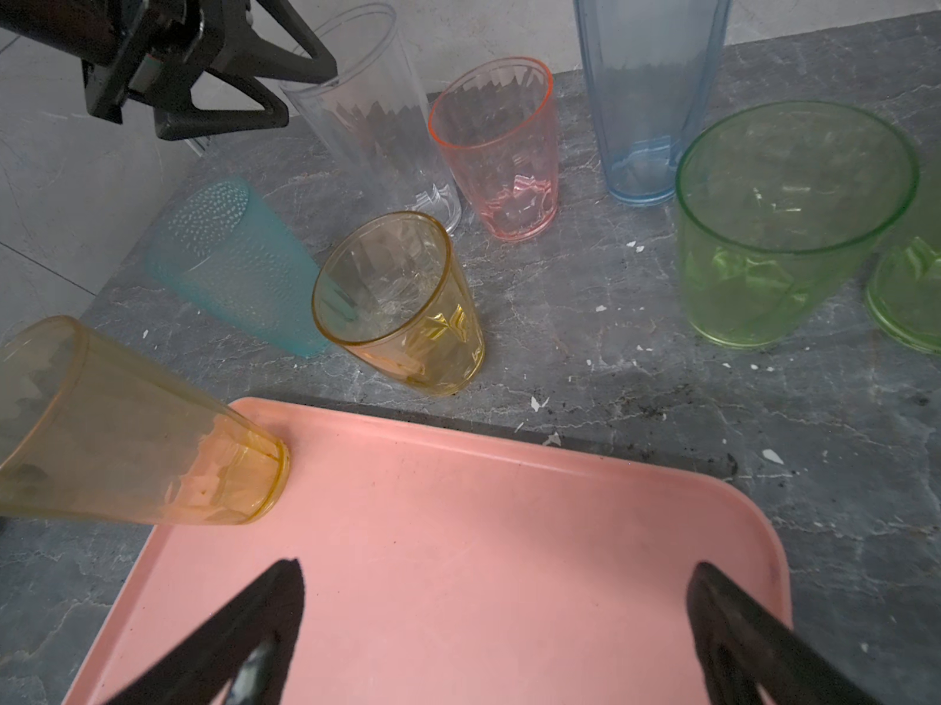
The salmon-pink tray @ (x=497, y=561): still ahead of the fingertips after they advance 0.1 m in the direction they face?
no
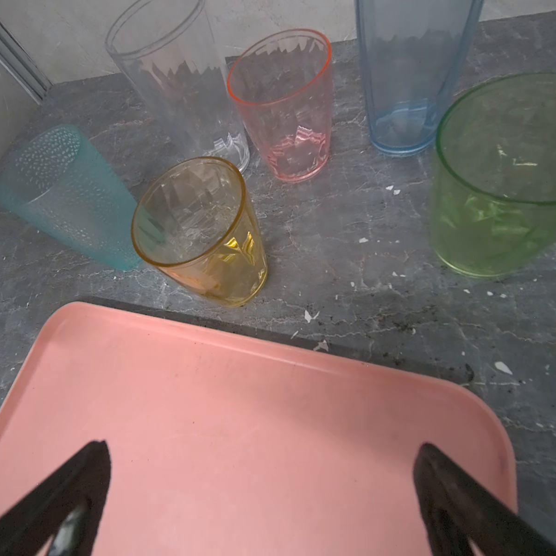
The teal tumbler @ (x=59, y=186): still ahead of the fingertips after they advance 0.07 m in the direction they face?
yes
